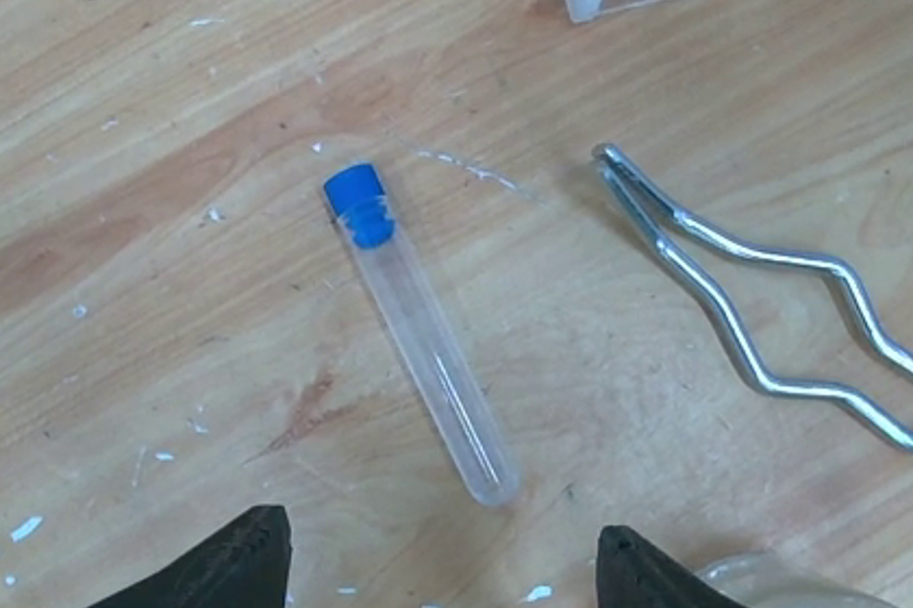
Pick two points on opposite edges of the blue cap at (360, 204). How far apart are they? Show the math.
Real size ≈ 1.8 cm
Opposite edges: (343, 170), (380, 244)
Apparent size = sqrt((380 - 343)^2 + (244 - 170)^2) = 83 px
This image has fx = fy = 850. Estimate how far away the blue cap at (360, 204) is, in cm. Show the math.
Distance from the camera = focal length * real size / apparent size = 850 * 1.8 / 83 = 18.4 cm
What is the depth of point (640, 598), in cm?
11.5
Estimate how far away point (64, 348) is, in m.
0.203
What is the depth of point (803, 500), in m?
0.207
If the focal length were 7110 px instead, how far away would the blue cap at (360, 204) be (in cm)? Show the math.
Distance from the camera = focal length * real size / apparent size = 7110 * 1.8 / 83 = 154.2 cm
